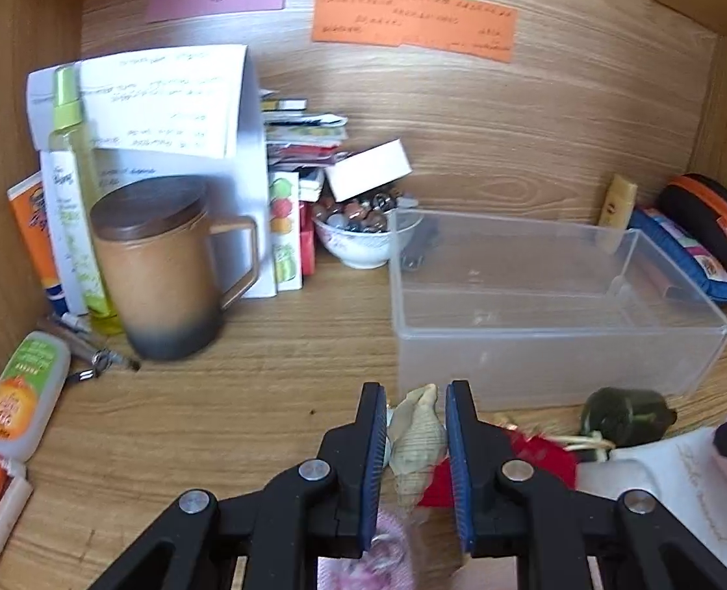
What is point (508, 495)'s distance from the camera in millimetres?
68

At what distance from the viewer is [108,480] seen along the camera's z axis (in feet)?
0.62

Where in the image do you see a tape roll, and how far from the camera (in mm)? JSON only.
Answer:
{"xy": [482, 588], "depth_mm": 119}

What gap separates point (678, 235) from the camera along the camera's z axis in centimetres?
35.9

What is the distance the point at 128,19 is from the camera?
286 millimetres

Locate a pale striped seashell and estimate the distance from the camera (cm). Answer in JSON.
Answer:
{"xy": [414, 442], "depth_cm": 11.5}

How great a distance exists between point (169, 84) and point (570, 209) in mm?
471

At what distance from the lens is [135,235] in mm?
216

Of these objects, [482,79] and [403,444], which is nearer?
[403,444]

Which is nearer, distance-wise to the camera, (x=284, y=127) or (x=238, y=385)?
(x=238, y=385)

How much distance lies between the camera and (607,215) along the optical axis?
431 mm

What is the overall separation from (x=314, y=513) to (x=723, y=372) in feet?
1.34

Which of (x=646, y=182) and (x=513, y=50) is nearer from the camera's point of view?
(x=513, y=50)

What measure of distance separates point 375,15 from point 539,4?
0.18 metres

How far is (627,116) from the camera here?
0.39m

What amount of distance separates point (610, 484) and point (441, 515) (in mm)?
91

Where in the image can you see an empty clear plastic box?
(548,342)

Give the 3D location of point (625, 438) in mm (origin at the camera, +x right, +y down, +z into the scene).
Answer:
(149, 85, 184)

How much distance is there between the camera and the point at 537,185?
44.1 centimetres

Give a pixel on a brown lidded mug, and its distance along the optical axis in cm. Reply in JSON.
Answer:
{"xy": [171, 276], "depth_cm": 24.3}

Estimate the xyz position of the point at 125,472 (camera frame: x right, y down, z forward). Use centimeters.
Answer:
(-15.1, 10.7, 19.7)
